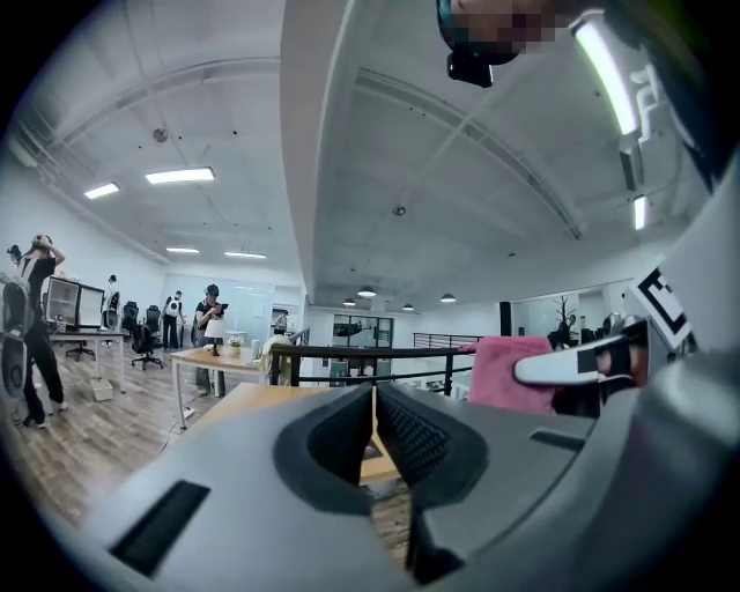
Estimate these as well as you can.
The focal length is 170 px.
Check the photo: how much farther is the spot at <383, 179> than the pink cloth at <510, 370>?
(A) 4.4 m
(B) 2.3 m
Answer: B
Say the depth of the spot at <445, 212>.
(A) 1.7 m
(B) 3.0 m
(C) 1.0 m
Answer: B
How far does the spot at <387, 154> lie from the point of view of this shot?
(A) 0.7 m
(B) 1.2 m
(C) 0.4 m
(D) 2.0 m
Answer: D
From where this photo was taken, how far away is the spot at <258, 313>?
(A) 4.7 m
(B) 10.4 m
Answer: A
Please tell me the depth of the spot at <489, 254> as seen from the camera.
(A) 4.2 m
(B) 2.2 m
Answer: A
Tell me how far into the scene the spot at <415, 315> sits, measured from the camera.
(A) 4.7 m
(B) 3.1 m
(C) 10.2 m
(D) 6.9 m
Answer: D
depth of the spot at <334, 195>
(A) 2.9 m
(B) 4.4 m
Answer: A
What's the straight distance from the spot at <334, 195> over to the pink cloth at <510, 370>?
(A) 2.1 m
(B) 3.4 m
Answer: B
